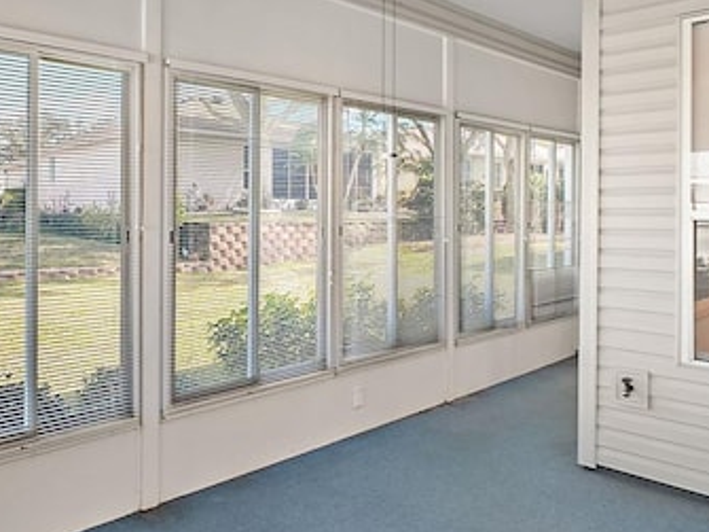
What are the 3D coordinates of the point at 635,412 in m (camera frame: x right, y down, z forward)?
(1.49, 0.78, 3.97)

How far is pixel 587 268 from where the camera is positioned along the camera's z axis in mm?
4047

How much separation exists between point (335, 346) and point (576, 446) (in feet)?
5.18

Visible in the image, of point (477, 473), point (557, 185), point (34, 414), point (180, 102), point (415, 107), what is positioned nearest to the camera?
point (34, 414)

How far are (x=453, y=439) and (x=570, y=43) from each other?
4008mm

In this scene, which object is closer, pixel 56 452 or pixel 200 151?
pixel 56 452

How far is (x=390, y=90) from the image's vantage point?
4.48 m

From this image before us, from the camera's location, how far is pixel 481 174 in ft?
18.3

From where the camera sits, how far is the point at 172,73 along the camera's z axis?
309 centimetres

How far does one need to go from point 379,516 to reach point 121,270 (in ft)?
5.62

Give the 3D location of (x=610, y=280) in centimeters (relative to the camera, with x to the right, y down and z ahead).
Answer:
(140, 6, 401)

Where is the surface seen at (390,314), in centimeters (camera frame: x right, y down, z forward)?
(22, 33, 471)

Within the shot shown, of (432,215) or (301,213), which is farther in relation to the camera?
(432,215)

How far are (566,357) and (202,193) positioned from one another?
461 centimetres

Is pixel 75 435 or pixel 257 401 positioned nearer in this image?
pixel 75 435

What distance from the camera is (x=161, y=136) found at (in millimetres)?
3058

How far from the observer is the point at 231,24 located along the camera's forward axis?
11.1 ft

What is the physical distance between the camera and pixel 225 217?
137 inches

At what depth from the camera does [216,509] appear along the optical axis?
3203mm

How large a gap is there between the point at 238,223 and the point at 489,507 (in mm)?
1915

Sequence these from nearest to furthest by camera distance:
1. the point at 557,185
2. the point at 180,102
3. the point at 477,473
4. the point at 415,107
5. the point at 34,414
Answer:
1. the point at 34,414
2. the point at 180,102
3. the point at 477,473
4. the point at 415,107
5. the point at 557,185

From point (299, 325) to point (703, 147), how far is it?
235 centimetres

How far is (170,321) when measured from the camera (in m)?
3.20
